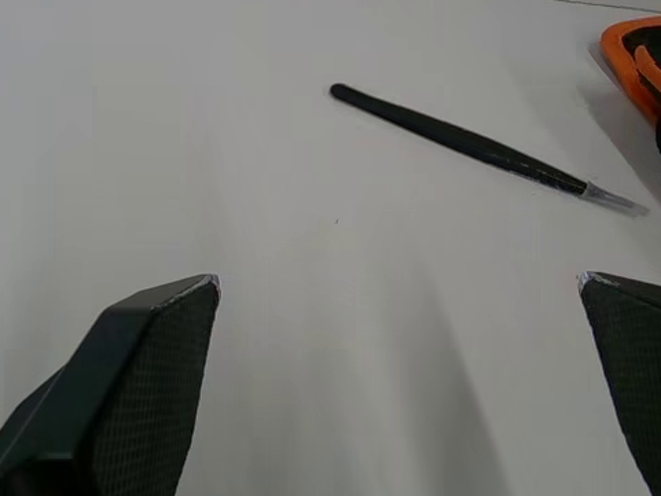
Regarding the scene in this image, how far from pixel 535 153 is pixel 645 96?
0.072 metres

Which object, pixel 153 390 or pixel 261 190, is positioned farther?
pixel 261 190

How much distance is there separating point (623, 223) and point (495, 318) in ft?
0.244

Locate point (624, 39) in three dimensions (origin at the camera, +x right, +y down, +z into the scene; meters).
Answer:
(0.143, -0.102, 0.254)

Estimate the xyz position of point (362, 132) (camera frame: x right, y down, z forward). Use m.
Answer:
(0.012, -0.043, 0.201)

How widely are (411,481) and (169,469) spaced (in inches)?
2.80

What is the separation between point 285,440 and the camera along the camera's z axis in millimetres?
131

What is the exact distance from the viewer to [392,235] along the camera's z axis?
0.570 ft

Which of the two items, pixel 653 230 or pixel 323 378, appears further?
pixel 653 230

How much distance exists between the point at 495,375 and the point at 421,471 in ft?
0.117

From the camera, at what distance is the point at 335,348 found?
14.8 cm

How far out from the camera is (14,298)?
141 millimetres

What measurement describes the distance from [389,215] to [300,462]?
0.084 meters

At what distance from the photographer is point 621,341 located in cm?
8.6

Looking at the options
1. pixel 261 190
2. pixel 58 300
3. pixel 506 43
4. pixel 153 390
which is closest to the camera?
pixel 153 390

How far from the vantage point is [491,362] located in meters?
0.153

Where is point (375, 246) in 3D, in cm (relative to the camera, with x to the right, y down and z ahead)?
(1.4, -0.1, 17.0)

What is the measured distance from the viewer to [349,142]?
197mm

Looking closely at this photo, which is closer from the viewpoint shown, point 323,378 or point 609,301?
point 609,301

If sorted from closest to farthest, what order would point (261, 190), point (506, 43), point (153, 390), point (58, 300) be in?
point (153, 390) < point (58, 300) < point (261, 190) < point (506, 43)

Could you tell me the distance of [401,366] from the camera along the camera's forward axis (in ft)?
0.486

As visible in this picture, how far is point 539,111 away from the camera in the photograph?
0.744 ft

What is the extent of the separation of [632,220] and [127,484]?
0.635 feet
